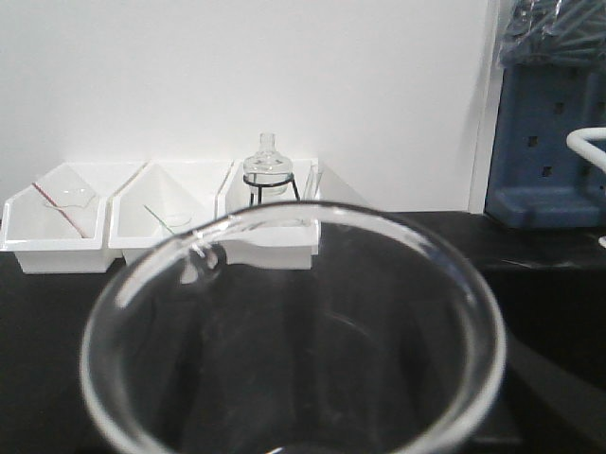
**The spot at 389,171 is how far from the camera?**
That's 35.2 in.

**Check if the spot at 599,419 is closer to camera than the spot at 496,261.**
yes

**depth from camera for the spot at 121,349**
The depth is 3.9 in.

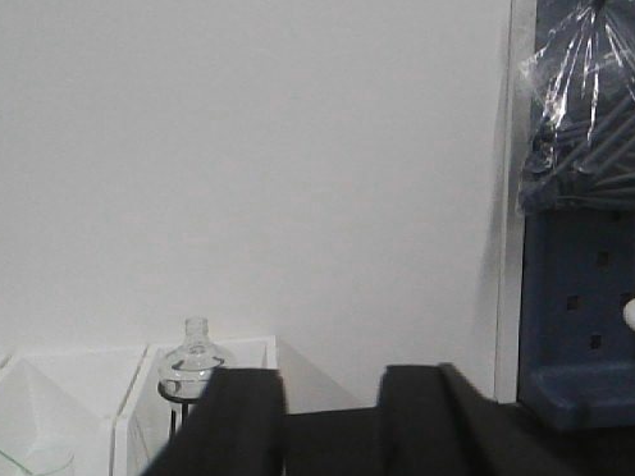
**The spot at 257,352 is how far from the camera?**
That's 31.1 in.

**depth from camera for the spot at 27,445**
The depth is 29.2 in.

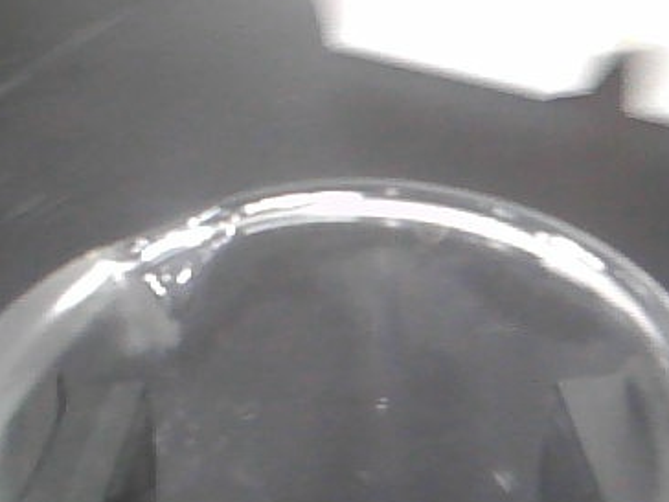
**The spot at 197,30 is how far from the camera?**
That's 20.7 in.

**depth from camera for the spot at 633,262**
The depth is 13.3 in.

